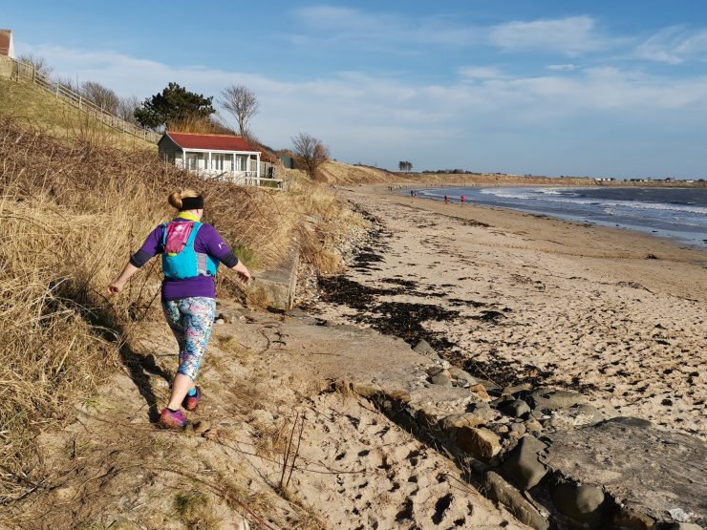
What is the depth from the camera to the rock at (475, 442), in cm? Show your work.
Edges: (454, 431), (499, 452)
Physical size parallel to the image plane ≈ 37.2 cm
Apparent size = sqrt((499 - 454)^2 + (452 - 431)^2) = 50 px
Focal length ≈ 550 px
Distance = focal length * physical size / apparent size = 550 * 37.2 / 50 = 409.2 cm
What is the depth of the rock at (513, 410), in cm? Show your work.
Edges: (496, 407), (530, 409)
Physical size parallel to the image plane ≈ 29.1 cm
Apparent size = sqrt((530 - 496)^2 + (409 - 407)^2) = 34 px
Distance = focal length * physical size / apparent size = 550 * 29.1 / 34 = 470.7 cm
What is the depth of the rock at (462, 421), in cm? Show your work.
Edges: (439, 422), (483, 419)
Physical size parallel to the image plane ≈ 34.8 cm
Apparent size = sqrt((483 - 439)^2 + (422 - 419)^2) = 44 px
Distance = focal length * physical size / apparent size = 550 * 34.8 / 44 = 435.0 cm
